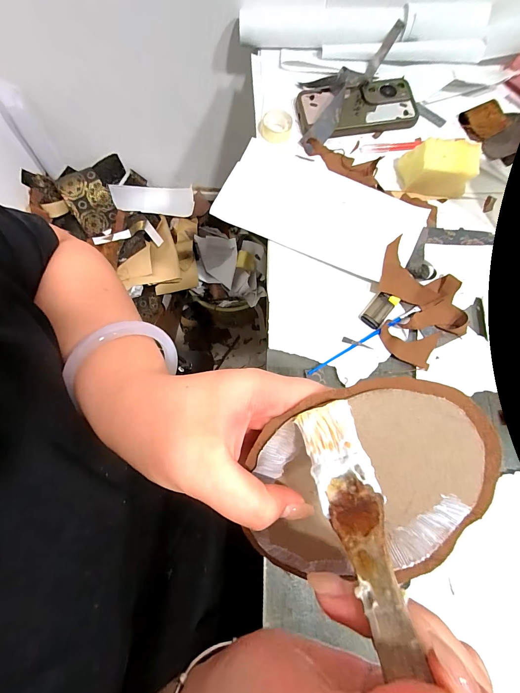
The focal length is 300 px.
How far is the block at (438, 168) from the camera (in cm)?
37.4
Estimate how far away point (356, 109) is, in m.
0.410
